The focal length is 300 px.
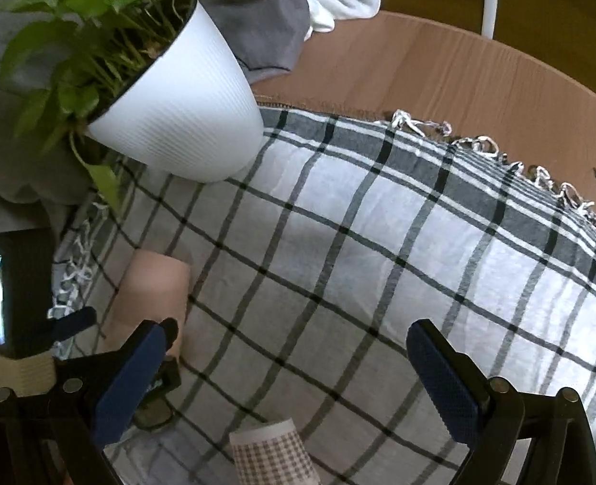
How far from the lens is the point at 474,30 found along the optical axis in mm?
237

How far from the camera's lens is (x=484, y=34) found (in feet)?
0.77

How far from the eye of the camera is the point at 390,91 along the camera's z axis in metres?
0.26

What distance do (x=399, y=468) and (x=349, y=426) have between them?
0.197ft

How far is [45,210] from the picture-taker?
288 mm

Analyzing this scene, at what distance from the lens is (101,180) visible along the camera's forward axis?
0.18 m

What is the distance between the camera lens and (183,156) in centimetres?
22.7

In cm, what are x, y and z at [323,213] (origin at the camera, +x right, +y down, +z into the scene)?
(2.2, -2.4, 24.6)

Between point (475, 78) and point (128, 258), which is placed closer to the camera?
point (475, 78)

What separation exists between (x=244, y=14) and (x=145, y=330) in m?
0.32

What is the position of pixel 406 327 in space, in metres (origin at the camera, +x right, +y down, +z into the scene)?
(0.081, 0.063, 0.204)

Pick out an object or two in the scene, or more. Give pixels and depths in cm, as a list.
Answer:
- checked paper cup [281,474]: 15.6 cm
- white ribbed plant pot [181,114]: 18.4 cm

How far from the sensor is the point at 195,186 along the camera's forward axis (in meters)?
0.30

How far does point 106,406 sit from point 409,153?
255mm

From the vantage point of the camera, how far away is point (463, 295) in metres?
0.20

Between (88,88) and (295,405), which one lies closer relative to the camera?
(88,88)

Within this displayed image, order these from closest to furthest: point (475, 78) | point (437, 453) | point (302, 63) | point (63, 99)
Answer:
point (63, 99) < point (437, 453) < point (475, 78) < point (302, 63)

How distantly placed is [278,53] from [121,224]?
0.936ft
